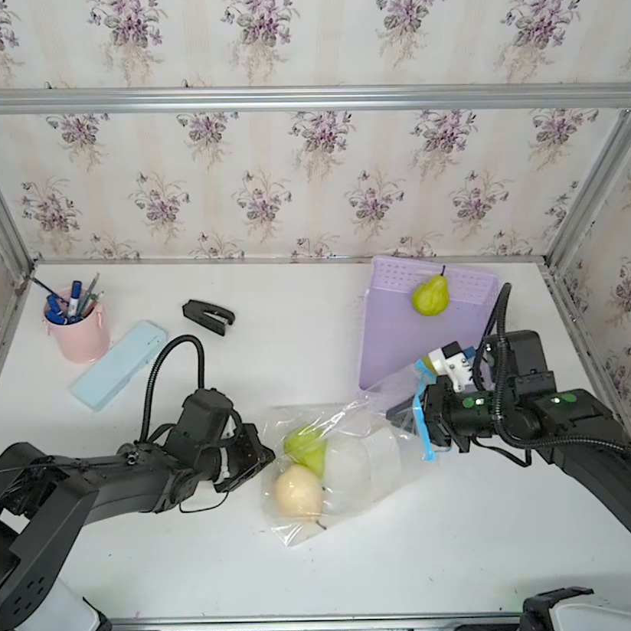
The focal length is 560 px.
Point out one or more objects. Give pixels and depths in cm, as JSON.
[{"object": "pink pen cup", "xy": [87, 339], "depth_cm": 102.8}, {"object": "blue pen", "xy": [76, 286], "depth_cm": 101.7}, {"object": "black stapler", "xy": [197, 312], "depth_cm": 111.7}]
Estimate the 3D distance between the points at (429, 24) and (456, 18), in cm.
4.2
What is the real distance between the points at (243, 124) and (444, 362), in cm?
56.8
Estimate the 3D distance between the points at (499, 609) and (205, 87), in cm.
94.6
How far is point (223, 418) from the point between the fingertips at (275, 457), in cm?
19.6
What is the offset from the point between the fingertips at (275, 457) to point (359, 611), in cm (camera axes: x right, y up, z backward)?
11.9, -18.9, 11.3
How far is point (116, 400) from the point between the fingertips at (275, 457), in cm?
31.0
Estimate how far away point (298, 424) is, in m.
0.902
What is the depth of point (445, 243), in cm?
125.5
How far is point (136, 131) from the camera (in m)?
1.037
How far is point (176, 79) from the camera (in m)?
0.963
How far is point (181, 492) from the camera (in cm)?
68.9
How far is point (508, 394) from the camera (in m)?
0.656
